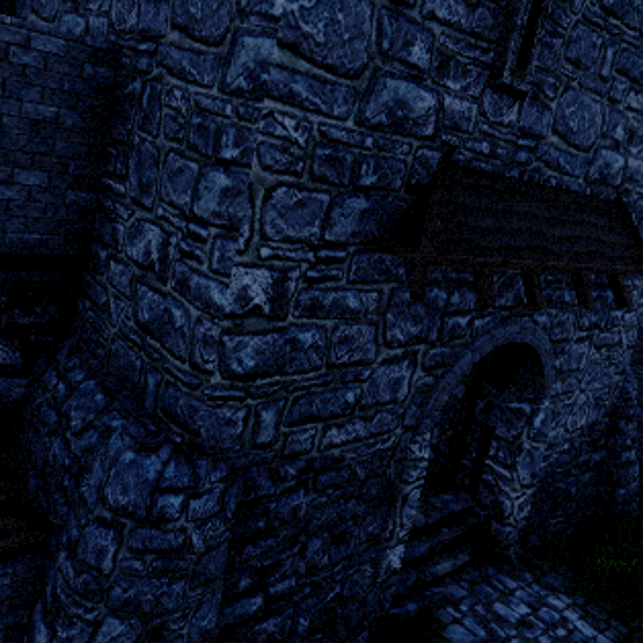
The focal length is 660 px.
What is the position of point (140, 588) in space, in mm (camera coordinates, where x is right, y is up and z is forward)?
(-1604, -2412, 6442)

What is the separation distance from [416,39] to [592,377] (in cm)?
788

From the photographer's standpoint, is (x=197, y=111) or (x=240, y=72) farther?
(x=197, y=111)

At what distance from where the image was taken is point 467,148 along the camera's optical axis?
24.8 feet

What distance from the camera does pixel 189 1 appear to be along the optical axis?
6627mm

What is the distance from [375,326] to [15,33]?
16.4 ft

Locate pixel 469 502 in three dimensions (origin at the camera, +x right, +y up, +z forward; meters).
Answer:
(2.71, -3.24, 11.82)

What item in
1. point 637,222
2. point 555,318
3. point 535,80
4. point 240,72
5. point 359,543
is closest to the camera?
point 240,72

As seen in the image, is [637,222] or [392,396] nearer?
[392,396]

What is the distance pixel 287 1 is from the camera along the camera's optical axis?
5620 mm

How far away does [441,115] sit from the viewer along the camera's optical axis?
23.3ft

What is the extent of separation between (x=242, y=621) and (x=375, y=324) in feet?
11.5

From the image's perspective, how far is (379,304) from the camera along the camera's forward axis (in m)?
7.58

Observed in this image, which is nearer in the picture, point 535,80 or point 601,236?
point 535,80

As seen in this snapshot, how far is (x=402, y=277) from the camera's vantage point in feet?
25.1

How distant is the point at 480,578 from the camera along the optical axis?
1083 centimetres

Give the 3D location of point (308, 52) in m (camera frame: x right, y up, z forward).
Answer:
(-0.11, 2.44, 5.81)

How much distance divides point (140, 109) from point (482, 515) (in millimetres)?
8811

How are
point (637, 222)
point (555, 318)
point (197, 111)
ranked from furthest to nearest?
point (637, 222) > point (555, 318) > point (197, 111)

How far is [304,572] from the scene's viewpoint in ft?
26.3

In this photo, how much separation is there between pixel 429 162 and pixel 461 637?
665 cm

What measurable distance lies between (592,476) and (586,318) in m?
3.94

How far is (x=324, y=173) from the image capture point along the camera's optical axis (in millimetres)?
6416
